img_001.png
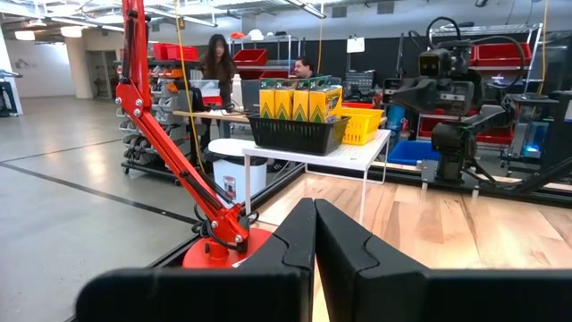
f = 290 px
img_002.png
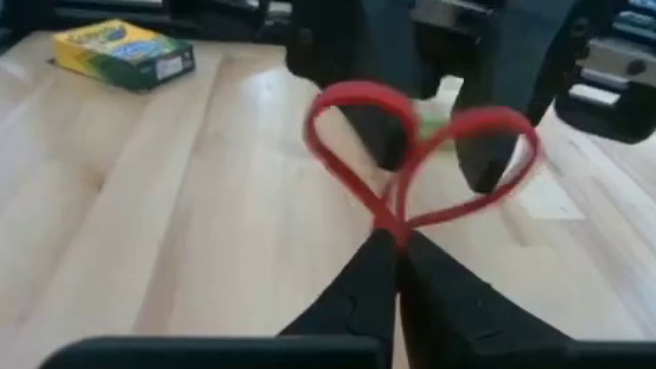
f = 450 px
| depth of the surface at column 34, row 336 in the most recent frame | 0.2 metres. |
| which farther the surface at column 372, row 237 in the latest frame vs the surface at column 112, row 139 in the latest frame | The surface at column 112, row 139 in the latest frame. |
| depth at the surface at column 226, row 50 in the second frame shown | 0.5 metres. |
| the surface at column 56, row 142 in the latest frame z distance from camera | 0.3 metres. |
